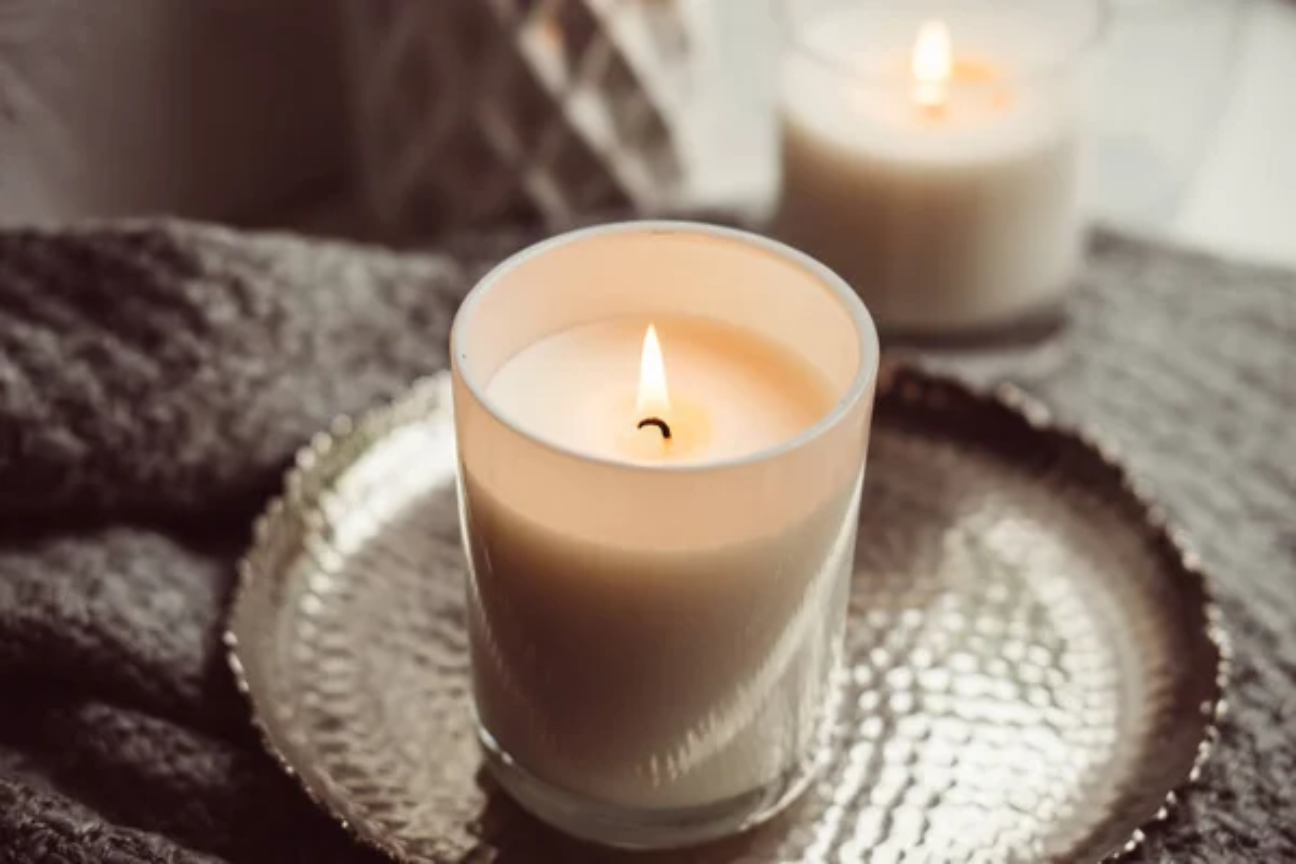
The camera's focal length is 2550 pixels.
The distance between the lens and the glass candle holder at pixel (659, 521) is 46.2 cm.
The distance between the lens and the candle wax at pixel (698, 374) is 52.0 cm.
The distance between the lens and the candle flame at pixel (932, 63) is 62.5 cm.
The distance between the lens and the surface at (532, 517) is 47.3 cm.
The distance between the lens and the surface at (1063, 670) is 55.4 cm.
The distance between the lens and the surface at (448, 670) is 55.6 cm.
